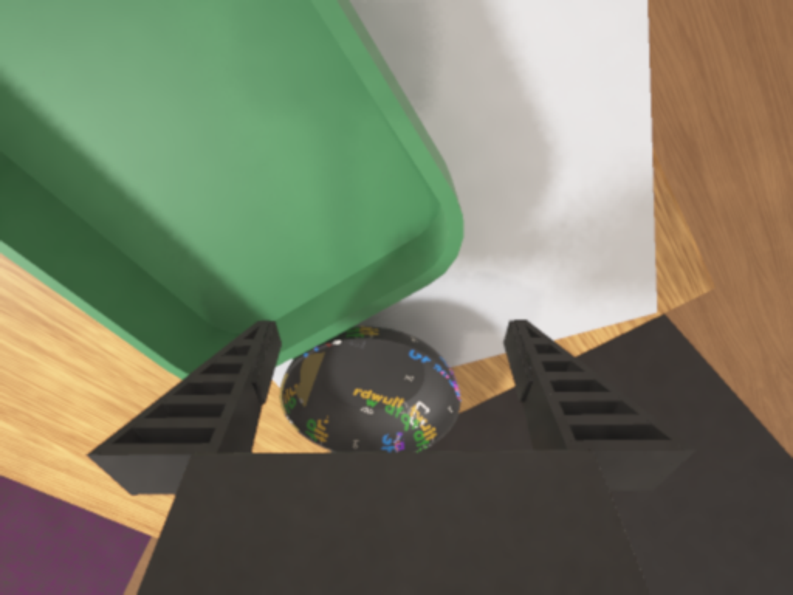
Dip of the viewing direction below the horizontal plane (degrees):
55
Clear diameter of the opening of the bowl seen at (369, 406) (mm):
103
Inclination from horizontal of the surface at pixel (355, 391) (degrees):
0
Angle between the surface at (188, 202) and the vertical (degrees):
90
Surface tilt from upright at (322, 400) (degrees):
58
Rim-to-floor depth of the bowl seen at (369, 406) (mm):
25
